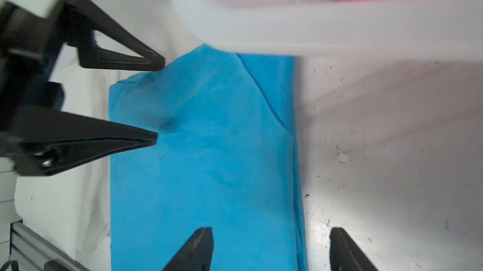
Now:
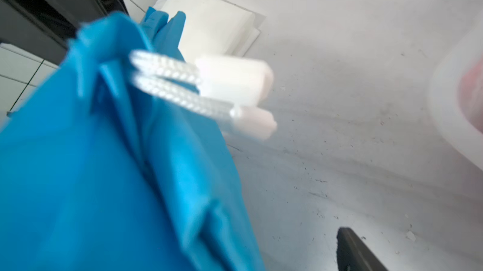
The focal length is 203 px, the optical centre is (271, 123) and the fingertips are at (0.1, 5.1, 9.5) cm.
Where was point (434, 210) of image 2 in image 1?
[346, 113]
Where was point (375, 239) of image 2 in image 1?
[317, 189]
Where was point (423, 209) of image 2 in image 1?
[337, 121]
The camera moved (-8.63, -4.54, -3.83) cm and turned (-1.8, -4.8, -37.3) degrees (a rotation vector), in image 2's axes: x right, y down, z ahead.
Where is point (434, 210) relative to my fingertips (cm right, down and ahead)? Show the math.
Match in image 1: (346, 113)
Lens distortion: small
Corrected for the turn = (346, 113) rotated by (1.8, 4.8, 37.3) degrees = (357, 161)
Shift in x = 357 - 434 = -77 px
Pixels from centre = 357 - 271 = 86 px
Depth = (focal length * move right - pixels from centre * move ahead) / shift = (203 * (-8.63) - 86 * (-3.83)) / (-77) = (-1751.89 - (-329.38)) / (-77) = -1422.51 / (-77) = 18.5 cm
Right of the camera ≈ 14.9 cm
Down from the camera ≈ 7.3 cm
From the fingertips = (right, down, depth) - fingertips = (14.9, 7.3, 18.5) - (0.1, 5.1, 9.5) = (14.8, 2.2, 9.0) cm
Would closing now pinch that exact spot? no
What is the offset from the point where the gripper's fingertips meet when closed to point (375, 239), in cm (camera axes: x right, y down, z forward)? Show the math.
Match in image 1: (317, 189)
Lens distortion: small
Corrected for the turn = (317, 189) rotated by (1.8, 4.8, 37.3) degrees = (285, 203)
Shift in x = 285 - 375 = -90 px
Pixels from centre = 285 - 271 = 14 px
Depth = (focal length * move right - pixels from centre * move ahead) / shift = (203 * (-8.63) - 14 * (-3.83)) / (-90) = (-1751.89 - (-53.62)) / (-90) = -1698.27 / (-90) = 18.9 cm
Right of the camera ≈ 9.7 cm
Down from the camera ≈ 10.1 cm
From the fingertips = (right, down, depth) - fingertips = (9.7, 10.1, 18.9) - (0.1, 5.1, 9.5) = (9.6, 5.0, 9.4) cm
Would closing now pinch that exact spot? no
